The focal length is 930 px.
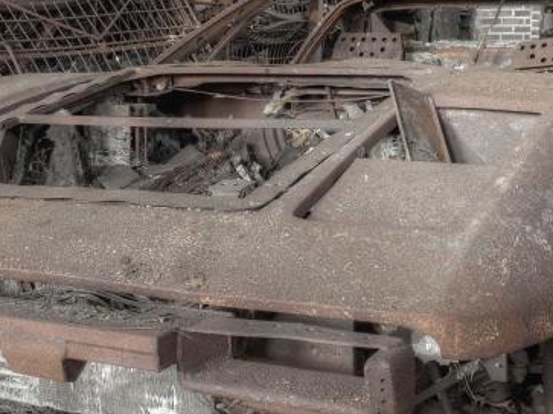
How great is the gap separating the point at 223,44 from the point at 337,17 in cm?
66

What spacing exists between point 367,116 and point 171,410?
99cm

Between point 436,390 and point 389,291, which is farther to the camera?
point 436,390

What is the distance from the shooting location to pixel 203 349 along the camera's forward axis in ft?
6.06

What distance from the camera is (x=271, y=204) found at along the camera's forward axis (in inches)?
85.3

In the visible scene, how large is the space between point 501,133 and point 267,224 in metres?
0.81

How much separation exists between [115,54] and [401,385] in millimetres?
3882

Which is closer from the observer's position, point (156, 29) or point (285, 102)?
point (285, 102)

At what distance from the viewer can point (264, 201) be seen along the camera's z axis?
7.18 feet

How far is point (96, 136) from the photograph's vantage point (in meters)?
3.33

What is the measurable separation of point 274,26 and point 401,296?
16.4 feet

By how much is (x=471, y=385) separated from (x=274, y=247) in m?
1.11

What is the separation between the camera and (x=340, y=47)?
4.26 metres

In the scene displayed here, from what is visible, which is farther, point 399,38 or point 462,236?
point 399,38

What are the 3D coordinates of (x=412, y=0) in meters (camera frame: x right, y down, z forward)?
(0.61, -0.94, 4.18)

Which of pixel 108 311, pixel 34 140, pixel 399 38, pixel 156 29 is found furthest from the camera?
pixel 156 29

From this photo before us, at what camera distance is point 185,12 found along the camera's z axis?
18.5 ft

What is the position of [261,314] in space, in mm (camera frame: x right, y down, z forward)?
(-36, 239, 2124)

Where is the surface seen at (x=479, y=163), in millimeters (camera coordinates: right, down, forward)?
(512, -113, 2385)

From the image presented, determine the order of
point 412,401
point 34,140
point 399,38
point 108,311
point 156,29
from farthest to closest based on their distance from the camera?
point 156,29, point 399,38, point 34,140, point 108,311, point 412,401

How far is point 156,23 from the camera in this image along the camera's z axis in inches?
218

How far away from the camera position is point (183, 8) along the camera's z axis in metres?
5.66

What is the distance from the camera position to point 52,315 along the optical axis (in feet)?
6.31
